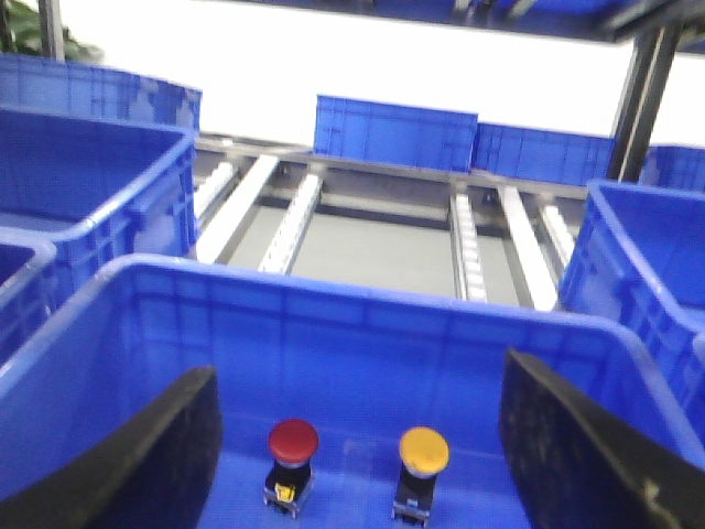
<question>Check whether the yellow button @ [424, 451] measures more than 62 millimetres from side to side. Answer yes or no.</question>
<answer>no</answer>
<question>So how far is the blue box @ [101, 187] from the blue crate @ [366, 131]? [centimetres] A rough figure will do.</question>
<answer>72 centimetres</answer>
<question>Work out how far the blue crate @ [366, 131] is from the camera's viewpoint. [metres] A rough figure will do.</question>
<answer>1.34 metres</answer>
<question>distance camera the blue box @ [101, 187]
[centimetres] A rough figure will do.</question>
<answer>77 centimetres</answer>
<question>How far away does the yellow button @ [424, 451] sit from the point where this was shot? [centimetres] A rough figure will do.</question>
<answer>41 centimetres</answer>
